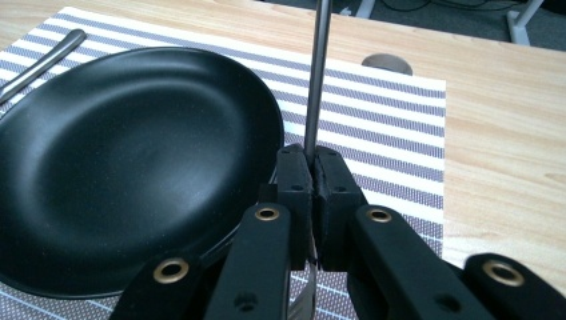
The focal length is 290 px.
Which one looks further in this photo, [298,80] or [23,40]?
[23,40]

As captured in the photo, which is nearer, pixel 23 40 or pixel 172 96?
pixel 172 96

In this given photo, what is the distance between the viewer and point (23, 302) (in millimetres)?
169

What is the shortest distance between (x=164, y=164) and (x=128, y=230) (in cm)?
5.2

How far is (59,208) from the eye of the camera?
192mm

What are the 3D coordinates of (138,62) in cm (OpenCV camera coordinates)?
(-12.9, -8.8, 25.8)

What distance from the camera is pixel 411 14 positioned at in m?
1.476

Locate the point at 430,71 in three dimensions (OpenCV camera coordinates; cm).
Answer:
(14.6, -8.7, 28.4)

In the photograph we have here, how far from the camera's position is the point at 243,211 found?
0.570ft

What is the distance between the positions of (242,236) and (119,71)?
0.252 m

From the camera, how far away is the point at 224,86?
0.246 meters

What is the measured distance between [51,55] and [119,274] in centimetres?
25.9

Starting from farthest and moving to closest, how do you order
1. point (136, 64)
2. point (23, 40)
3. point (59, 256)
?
point (23, 40)
point (136, 64)
point (59, 256)

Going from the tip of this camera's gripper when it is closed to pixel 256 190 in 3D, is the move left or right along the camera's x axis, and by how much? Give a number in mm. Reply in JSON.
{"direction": "left", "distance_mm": 25}

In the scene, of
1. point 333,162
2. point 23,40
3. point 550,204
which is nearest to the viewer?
point 333,162

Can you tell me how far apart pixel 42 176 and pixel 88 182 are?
3.4cm

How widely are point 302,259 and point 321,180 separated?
2.4cm

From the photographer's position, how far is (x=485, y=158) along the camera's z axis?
0.739 ft

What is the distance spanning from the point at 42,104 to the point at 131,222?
13.2cm

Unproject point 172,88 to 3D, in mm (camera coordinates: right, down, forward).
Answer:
(-96, -63, 255)

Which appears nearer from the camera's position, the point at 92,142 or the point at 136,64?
the point at 92,142

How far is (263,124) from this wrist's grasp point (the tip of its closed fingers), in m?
0.112

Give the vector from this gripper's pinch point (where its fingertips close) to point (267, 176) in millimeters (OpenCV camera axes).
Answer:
(-18, 4, 73)

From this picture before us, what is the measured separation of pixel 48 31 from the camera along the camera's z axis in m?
0.324

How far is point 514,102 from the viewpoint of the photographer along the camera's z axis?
0.260 meters

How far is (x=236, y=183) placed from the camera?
198mm

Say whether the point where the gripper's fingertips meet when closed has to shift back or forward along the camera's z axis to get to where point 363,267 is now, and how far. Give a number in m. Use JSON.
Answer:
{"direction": "back", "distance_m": 0.041}
